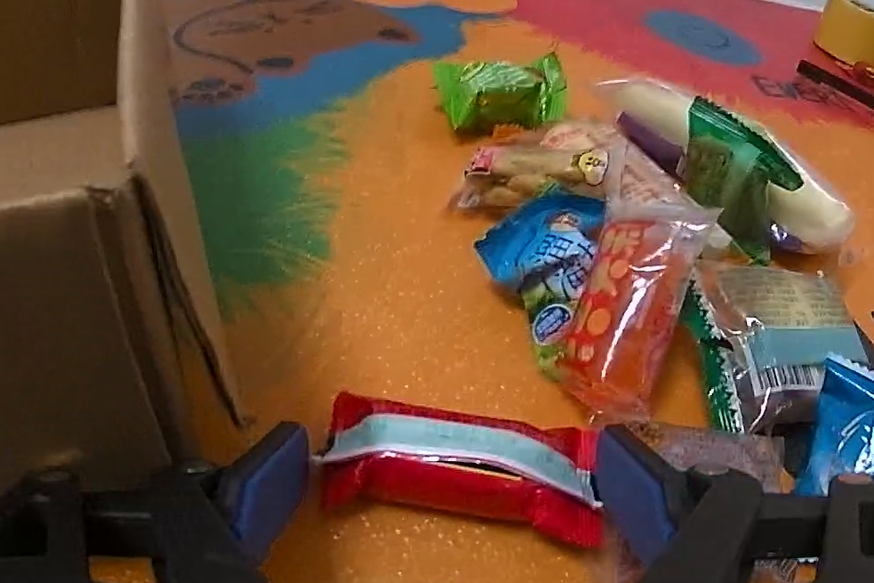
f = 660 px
Measuring horizontal pixel position from the image's left edge, is the green packet near (484, 96) nearer to that edge than the blue packet near (869, 430)?
yes
If the camera focused exactly on the green packet near (484, 96), would the blue packet near (869, 430) be blurred because it lies in front of the focus or behind the focus?
in front of the focus
Which of the green packet near (484, 96) or the blue packet near (869, 430) leaves more empty space between itself and the bottom of the image?
the green packet
In the horizontal range covered by the blue packet near (869, 430) and the green packet near (484, 96), is the blue packet near (869, 430) at the left or right end?
right
Moving your eyes upward from the bottom of the picture, which do you hit first: the green packet near (484, 96) or the blue packet near (869, 430)?
the blue packet
